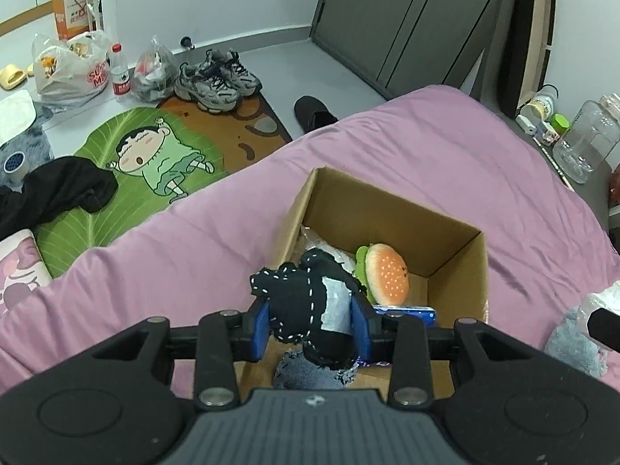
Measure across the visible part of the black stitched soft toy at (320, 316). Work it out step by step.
Real size ≈ 4.9 cm
Opposite edges: (295, 265), (346, 367)
Size in the image = √((346 - 295)² + (367 - 265)²) = 114 px
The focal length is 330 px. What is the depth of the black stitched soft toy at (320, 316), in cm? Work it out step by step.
Distance from the camera = focal length · real size / size in the image = 330 · 4.9 / 114 = 14.2 cm
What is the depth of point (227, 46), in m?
1.19
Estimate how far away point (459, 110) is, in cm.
51.3
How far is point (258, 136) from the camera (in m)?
1.01
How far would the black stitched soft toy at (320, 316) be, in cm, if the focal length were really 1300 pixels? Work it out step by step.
Distance from the camera = focal length · real size / size in the image = 1300 · 4.9 / 114 = 55.9 cm
